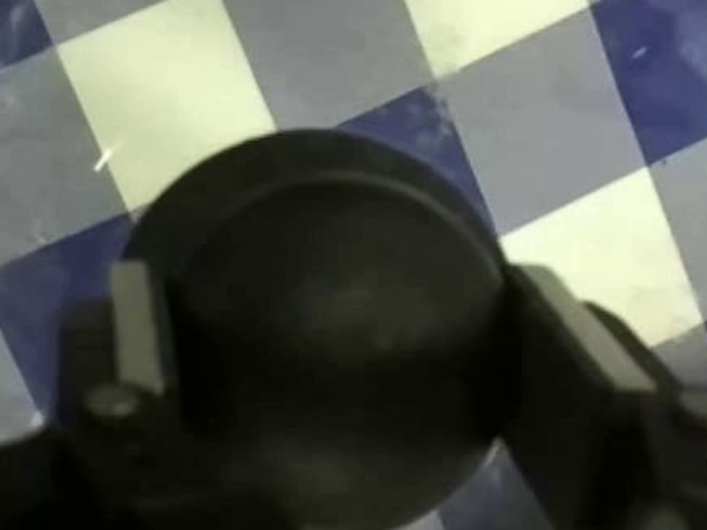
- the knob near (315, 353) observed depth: 15 cm.
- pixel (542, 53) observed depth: 30 cm.
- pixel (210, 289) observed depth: 15 cm.
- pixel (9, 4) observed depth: 27 cm.
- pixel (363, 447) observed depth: 16 cm.
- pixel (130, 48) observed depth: 28 cm.
